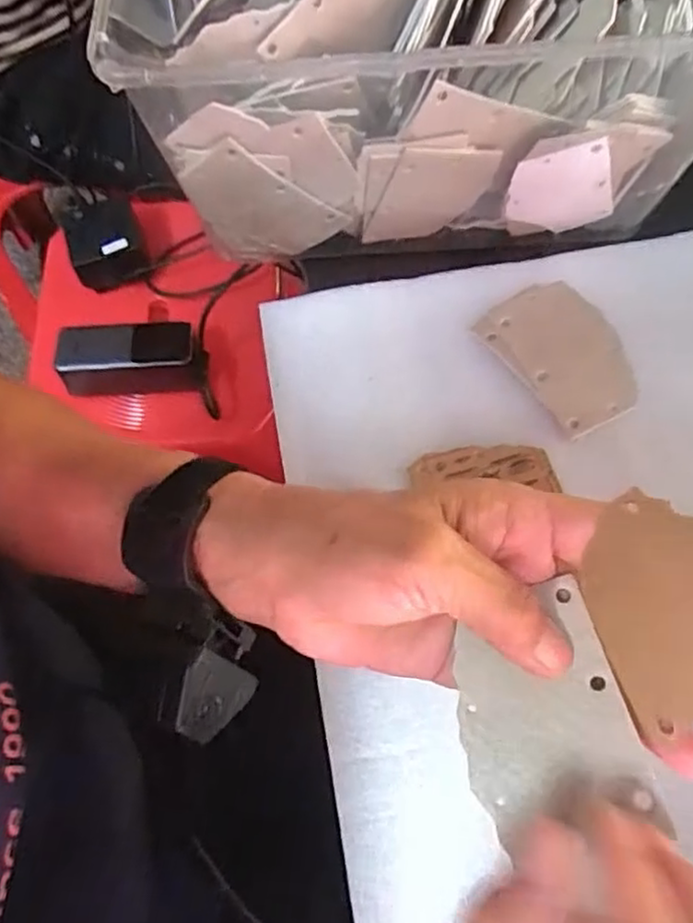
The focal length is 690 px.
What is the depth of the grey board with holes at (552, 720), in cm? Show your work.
Endpoints: (557, 577), (673, 841)
Real size ≈ 9.7 cm
Apparent size = sqrt((673 - 557)^2 + (841 - 577)^2) = 288 px
Depth = focal length * real size / apparent size = 690 * 9.7 / 288 = 23.2 cm
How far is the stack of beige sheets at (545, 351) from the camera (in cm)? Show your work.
Endpoints: (514, 295), (621, 414)
Real size ≈ 8.6 cm
Apparent size = sqrt((621 - 514)^2 + (414 - 295)^2) = 160 px
Depth = focal length * real size / apparent size = 690 * 8.6 / 160 = 37.1 cm
